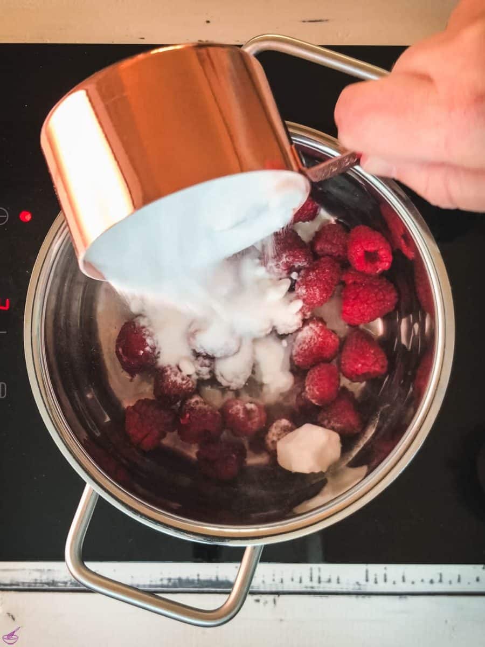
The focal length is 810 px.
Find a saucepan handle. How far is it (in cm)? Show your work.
Pixel: (151, 598)
Edges: (67, 547), (240, 607)
Size in the image = sqrt((240 - 67)**2 + (607 - 547)**2) = 183 px
Actual size ~ 8.4 cm
Depth = focal length * actual size / size in the image = 810 * 8.4 / 183 = 37.2 cm
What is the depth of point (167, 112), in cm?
31.7
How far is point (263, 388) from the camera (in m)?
0.462
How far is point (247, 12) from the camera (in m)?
0.456
